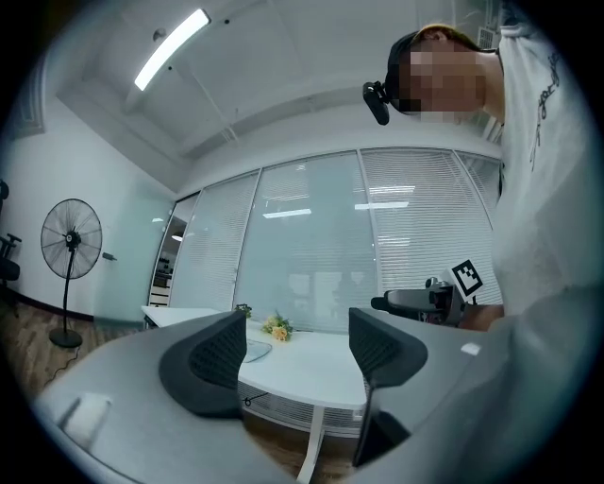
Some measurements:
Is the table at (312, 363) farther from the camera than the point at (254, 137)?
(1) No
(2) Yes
1
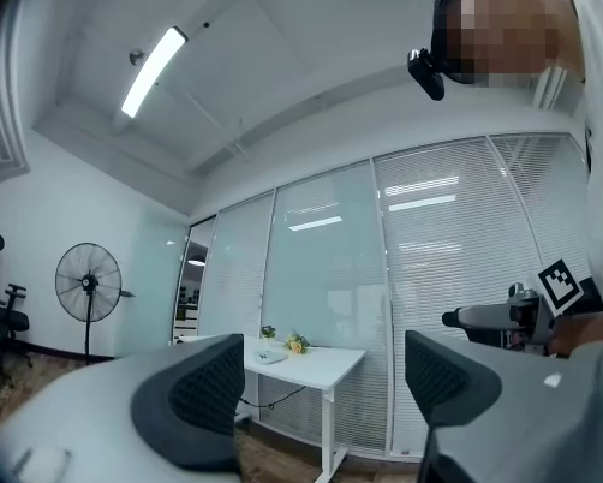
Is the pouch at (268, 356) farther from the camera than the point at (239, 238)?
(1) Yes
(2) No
2
